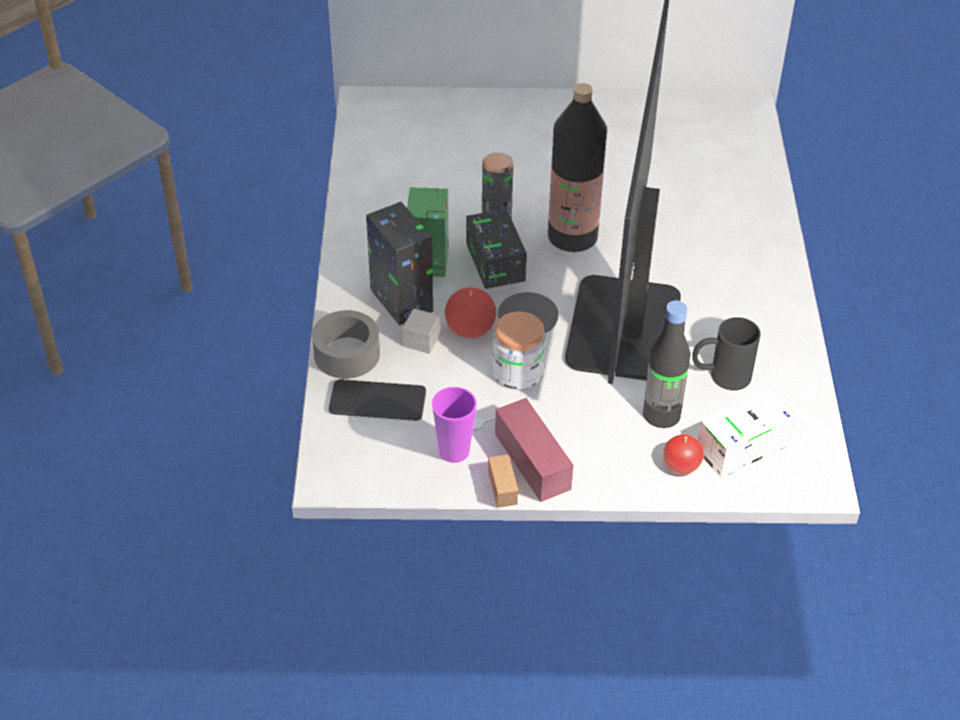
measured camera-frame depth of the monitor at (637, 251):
8 feet
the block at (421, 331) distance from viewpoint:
8 feet
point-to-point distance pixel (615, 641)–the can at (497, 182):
3 feet
